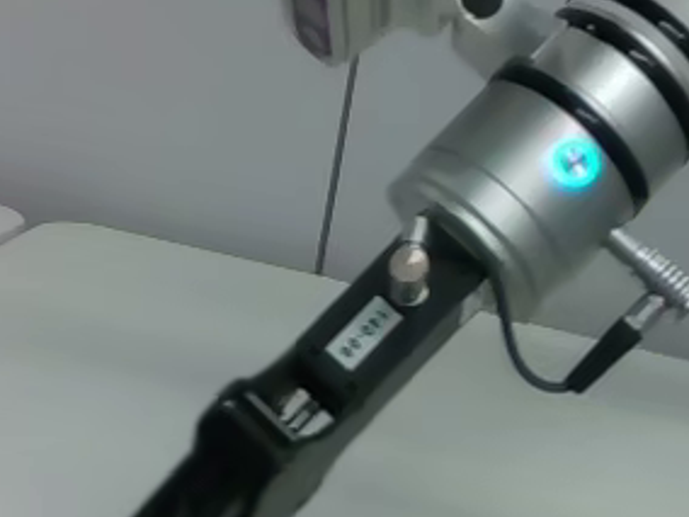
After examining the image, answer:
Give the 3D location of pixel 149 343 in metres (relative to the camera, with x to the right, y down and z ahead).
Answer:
(-0.091, 0.040, 0.686)

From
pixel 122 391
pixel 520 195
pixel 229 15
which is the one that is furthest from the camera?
pixel 229 15

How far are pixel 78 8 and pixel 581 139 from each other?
49.5 cm

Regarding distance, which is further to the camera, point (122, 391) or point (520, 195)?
point (122, 391)

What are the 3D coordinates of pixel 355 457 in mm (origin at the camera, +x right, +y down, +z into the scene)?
(5, 82, 602)

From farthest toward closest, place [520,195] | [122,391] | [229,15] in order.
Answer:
[229,15]
[122,391]
[520,195]

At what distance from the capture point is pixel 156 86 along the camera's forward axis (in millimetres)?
853

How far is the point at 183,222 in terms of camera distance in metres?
0.87

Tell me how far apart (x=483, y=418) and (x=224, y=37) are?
11.48 inches

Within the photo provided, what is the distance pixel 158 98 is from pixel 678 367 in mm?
327

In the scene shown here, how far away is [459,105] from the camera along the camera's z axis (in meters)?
0.82

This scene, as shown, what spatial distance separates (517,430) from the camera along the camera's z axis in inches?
25.90

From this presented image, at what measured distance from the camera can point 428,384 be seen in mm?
696

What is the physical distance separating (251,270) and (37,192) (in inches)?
6.12

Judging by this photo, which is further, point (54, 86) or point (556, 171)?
point (54, 86)

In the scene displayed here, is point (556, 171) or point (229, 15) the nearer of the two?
point (556, 171)

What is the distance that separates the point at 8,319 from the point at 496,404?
0.756ft

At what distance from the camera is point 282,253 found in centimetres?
86.3

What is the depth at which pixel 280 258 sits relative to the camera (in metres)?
0.86

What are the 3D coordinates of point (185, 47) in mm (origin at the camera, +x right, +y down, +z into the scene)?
(-90, -119, 844)

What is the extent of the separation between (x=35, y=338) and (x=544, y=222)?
0.32 metres

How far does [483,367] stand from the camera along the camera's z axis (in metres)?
0.73

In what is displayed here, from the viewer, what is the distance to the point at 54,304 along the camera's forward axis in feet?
2.35
